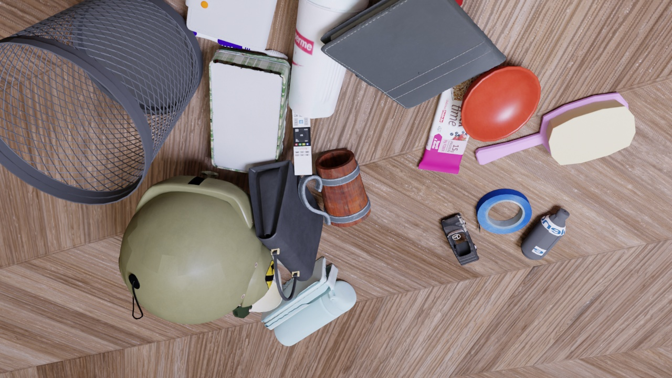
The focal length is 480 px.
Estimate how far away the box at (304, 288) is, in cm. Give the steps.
Endpoints: (268, 329), (333, 264)
True span ≈ 18.9 cm
Span in pixels = √((333 - 268)² + (329 - 264)²) = 92 px
Depth = focal length × true span / span in pixels = 480 × 18.9 / 92 = 98.6 cm
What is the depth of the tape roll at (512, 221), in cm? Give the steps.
Endpoints: (475, 211), (531, 211)
True span ≈ 9.9 cm
Span in pixels = 531 - 475 = 56 px
Depth = focal length × true span / span in pixels = 480 × 9.9 / 56 = 84.9 cm
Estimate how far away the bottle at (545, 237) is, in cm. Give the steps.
Endpoints: (566, 210), (526, 257)
True span ≈ 11.0 cm
Span in pixels = √((566 - 526)² + (257 - 210)²) = 62 px
Depth = focal length × true span / span in pixels = 480 × 11.0 / 62 = 85.2 cm
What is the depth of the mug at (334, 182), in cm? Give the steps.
Endpoints: (324, 151), (347, 226)
True span ≈ 13.1 cm
Span in pixels = √((347 - 324)² + (226 - 151)²) = 78 px
Depth = focal length × true span / span in pixels = 480 × 13.1 / 78 = 80.6 cm
